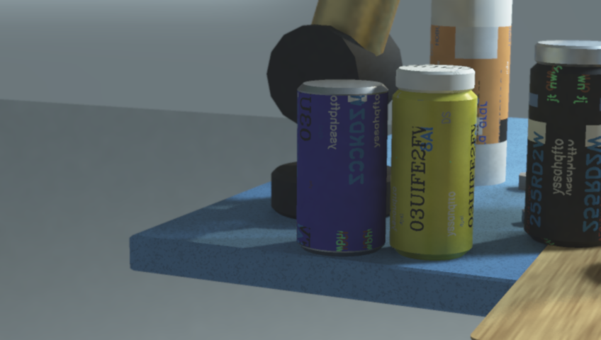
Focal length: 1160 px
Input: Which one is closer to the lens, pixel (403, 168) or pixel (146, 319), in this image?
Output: pixel (403, 168)
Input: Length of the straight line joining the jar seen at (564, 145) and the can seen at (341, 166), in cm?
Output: roughly 16.5 centimetres
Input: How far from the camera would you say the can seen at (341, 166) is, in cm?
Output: roughly 82.0 centimetres
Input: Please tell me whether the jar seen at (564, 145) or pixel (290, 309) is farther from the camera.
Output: pixel (290, 309)
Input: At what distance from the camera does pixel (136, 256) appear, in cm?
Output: roughly 89.8 centimetres
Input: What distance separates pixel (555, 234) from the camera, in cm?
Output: roughly 85.6 centimetres
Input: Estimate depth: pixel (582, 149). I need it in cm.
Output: roughly 84.0 centimetres
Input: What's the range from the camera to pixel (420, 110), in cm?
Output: roughly 80.4 centimetres
